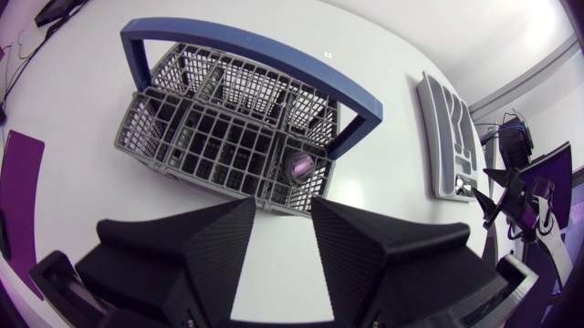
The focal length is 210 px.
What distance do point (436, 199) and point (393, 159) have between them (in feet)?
0.598

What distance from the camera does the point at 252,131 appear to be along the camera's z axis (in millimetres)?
195

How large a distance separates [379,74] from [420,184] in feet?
0.964

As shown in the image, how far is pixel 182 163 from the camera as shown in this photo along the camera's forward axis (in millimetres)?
167

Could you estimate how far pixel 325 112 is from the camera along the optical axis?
0.227 metres

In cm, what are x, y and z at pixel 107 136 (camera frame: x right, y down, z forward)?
(-29.2, -2.1, 25.0)

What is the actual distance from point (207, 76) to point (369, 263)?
21.4 centimetres

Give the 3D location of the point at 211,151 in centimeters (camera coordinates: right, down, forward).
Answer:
(-6.8, 0.3, 18.6)

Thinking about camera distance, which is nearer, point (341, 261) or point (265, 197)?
point (341, 261)

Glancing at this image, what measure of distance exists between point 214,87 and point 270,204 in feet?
0.442

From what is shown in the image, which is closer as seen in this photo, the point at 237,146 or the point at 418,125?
the point at 237,146

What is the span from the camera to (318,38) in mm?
447

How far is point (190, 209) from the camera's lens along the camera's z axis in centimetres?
26.3

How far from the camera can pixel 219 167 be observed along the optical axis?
0.595ft

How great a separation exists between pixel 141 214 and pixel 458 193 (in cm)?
72.1

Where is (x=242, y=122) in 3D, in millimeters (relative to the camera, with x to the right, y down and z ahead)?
(-40, -25, 196)

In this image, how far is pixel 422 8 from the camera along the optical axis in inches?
18.50

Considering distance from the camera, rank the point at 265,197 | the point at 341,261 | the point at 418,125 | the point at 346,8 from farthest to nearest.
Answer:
1. the point at 346,8
2. the point at 418,125
3. the point at 265,197
4. the point at 341,261

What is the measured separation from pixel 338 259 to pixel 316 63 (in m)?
0.106

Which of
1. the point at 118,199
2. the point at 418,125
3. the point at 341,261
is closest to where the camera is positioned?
the point at 341,261

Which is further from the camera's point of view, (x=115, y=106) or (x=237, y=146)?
(x=115, y=106)

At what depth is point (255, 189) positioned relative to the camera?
180mm

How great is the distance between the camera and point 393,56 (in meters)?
0.533
